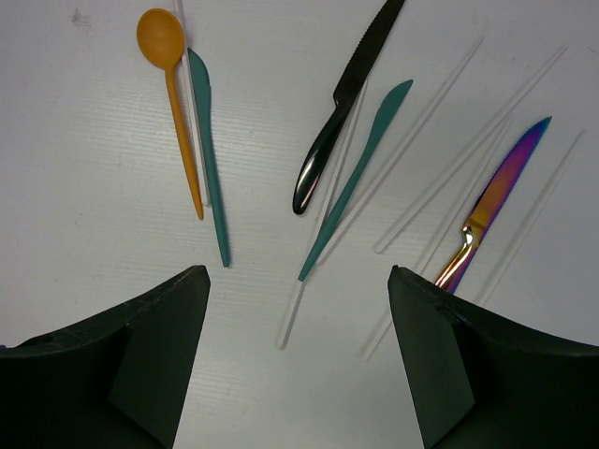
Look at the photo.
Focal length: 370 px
Compute the depth of the spot at pixel x=252, y=202 in camera coordinates. 30.5cm.
How far into the scene is the spot at pixel x=278, y=212, counting from the camera? 30.3cm.
Order the spot at pixel x=508, y=55 and the spot at pixel x=72, y=353 by distance to the camera: which is closest? The spot at pixel x=72, y=353.
Estimate the distance that separates the spot at pixel x=355, y=290 and the spot at pixel x=360, y=371. 6.5cm.
Please report the distance between the lens and the spot at pixel x=355, y=290. 29.8cm.
